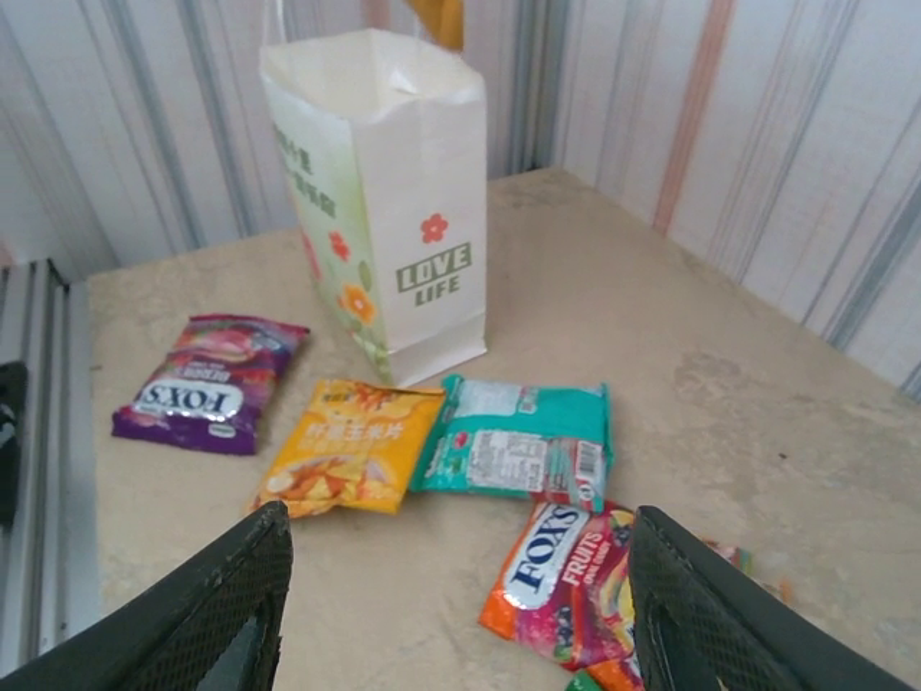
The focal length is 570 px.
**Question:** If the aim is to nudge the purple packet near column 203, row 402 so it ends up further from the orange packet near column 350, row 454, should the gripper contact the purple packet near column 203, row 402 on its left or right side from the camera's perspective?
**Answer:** right

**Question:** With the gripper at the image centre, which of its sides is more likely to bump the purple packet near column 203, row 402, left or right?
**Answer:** left

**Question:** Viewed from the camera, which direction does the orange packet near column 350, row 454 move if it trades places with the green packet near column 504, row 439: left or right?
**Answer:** right

